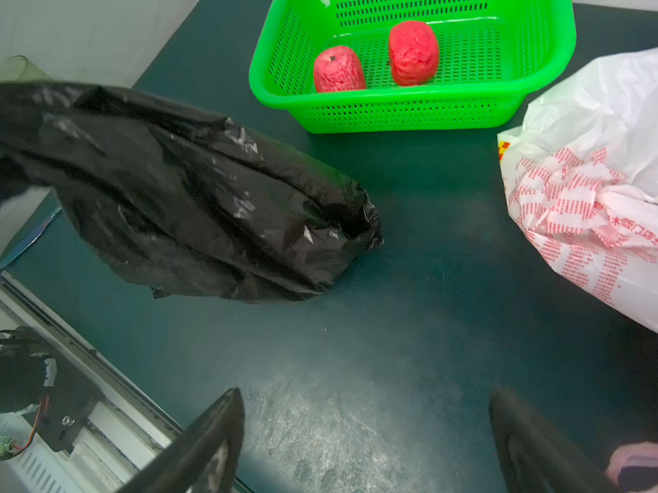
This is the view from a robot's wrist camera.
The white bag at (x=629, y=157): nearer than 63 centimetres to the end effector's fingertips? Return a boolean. true
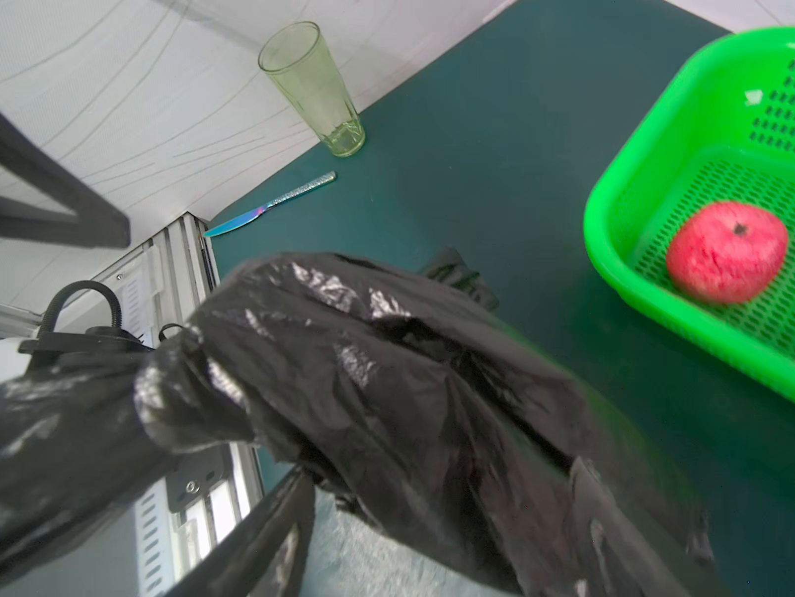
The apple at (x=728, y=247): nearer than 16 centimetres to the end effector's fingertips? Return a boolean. false
